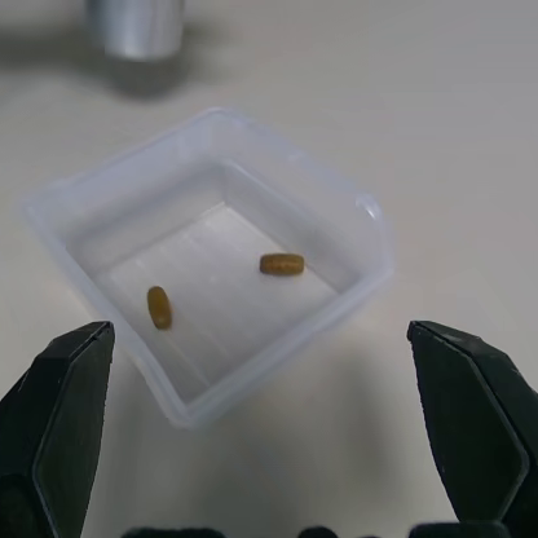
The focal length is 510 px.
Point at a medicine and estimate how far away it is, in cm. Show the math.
Pixel: (282, 263)
Edge pixels: (260, 265), (304, 265)
Size in the image = 304 − 260 = 44 px
Actual size ≈ 1.8 cm
Depth = focal length × actual size ÷ size in the image = 510 × 1.8 ÷ 44 = 20.9 cm
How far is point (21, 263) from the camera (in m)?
0.240
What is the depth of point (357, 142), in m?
0.273
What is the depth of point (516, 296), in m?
0.195
